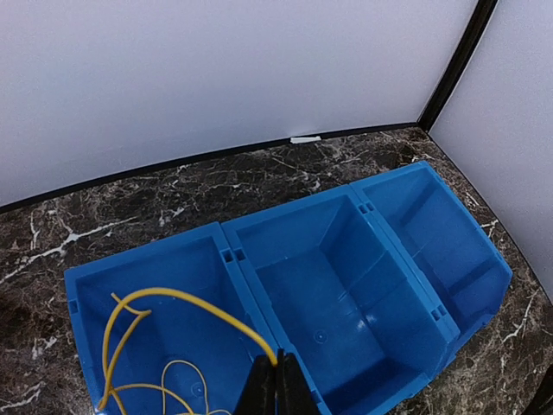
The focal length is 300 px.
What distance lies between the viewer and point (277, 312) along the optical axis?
33.6cm

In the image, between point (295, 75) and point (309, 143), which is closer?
point (295, 75)

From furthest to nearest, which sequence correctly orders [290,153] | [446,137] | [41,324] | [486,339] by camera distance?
[446,137], [290,153], [486,339], [41,324]

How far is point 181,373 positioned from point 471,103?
0.773 metres

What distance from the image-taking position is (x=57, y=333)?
0.272 metres

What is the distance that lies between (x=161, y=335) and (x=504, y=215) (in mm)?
728

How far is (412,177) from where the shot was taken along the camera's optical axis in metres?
0.375

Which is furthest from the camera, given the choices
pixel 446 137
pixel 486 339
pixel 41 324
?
pixel 446 137

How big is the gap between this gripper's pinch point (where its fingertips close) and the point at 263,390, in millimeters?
24

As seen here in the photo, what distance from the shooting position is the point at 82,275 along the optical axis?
0.706ft

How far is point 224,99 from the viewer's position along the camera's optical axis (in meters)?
0.439

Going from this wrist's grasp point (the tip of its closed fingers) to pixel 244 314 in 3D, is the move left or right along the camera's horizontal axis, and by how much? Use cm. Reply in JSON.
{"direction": "left", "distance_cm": 2.2}

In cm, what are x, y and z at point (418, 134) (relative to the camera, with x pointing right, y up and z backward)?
(35.4, 17.6, -62.8)

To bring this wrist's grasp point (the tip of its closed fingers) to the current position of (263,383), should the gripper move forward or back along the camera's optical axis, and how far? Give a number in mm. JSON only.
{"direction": "back", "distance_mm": 20}

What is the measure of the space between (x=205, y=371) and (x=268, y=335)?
0.404 feet

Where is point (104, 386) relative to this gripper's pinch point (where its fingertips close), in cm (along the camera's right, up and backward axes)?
(-12.8, -8.2, -8.1)

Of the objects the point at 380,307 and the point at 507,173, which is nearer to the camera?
the point at 380,307

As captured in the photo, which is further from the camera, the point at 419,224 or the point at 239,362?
the point at 419,224

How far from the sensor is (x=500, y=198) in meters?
0.548

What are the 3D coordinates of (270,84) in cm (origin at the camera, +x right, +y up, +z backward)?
(0.1, 20.0, -44.9)

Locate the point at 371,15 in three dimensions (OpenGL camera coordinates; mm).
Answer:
(169, 321, -400)

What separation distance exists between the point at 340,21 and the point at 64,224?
0.519 m

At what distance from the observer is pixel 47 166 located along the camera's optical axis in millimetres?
376

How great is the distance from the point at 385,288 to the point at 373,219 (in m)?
0.076

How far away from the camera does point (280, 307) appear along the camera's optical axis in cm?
34.1

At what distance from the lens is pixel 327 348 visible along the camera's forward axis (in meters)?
0.316

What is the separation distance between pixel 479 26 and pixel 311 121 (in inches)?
18.10
